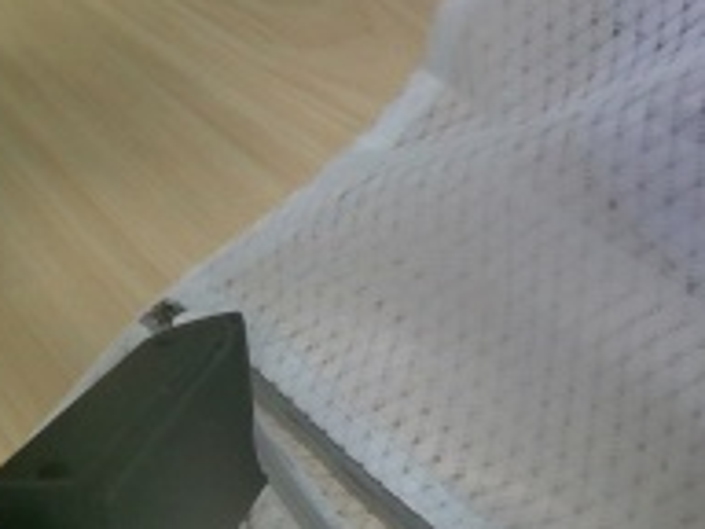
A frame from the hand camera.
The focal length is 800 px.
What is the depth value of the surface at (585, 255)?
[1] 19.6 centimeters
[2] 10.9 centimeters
1

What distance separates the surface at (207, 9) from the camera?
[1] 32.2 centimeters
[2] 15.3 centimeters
1

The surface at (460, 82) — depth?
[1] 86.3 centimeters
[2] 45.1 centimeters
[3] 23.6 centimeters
3

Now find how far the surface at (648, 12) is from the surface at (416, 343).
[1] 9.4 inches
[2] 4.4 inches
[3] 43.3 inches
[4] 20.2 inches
2

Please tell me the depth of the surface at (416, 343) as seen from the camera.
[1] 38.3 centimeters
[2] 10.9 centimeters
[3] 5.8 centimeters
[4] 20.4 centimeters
4

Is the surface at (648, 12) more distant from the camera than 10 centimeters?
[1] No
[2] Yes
2

